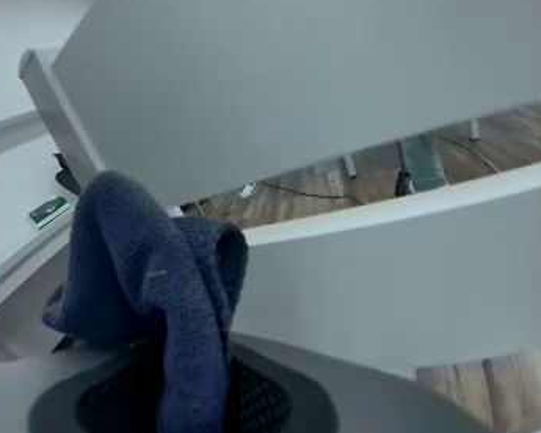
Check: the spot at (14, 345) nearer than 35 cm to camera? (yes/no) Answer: No.
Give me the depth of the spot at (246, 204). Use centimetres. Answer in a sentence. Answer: The depth is 194.2 cm.
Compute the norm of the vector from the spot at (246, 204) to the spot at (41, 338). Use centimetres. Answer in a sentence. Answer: It's about 177.0 cm.
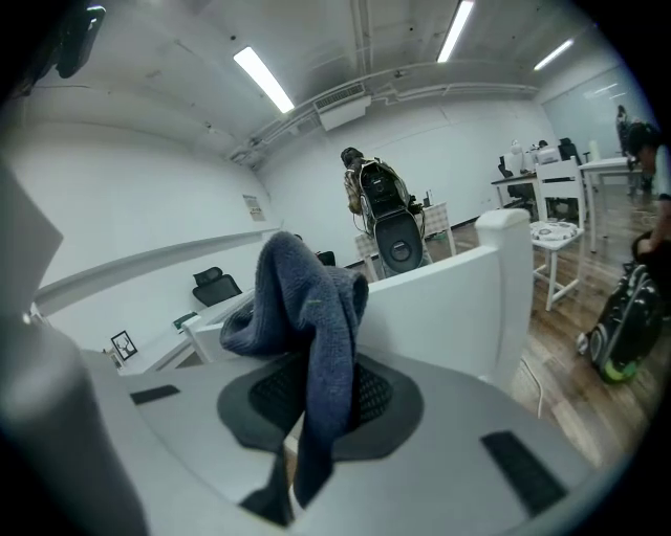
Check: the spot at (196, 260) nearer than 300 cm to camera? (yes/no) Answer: Yes.
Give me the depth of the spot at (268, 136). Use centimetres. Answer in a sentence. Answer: The depth is 232.5 cm.
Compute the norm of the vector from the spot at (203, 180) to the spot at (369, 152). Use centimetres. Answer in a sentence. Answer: It's about 289.4 cm.
